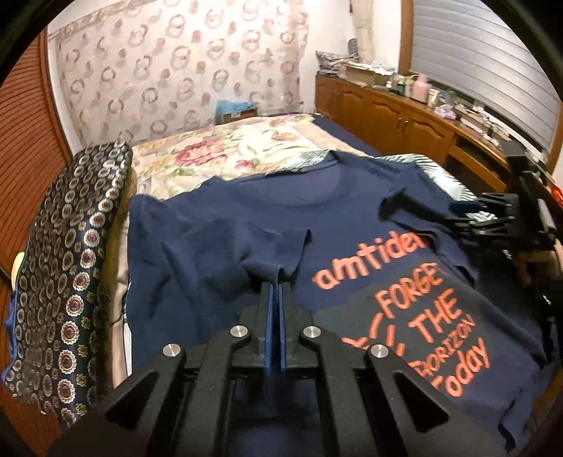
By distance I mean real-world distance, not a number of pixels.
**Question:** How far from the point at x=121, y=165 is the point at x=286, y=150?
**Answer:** 81.1 cm

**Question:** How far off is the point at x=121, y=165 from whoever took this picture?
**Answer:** 18.7 cm

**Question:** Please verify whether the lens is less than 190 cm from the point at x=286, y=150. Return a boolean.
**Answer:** True

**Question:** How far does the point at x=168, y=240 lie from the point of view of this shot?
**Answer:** 18.2 cm

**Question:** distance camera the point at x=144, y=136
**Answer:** 145.2 cm

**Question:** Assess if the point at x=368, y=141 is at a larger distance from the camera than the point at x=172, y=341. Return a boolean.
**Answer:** True

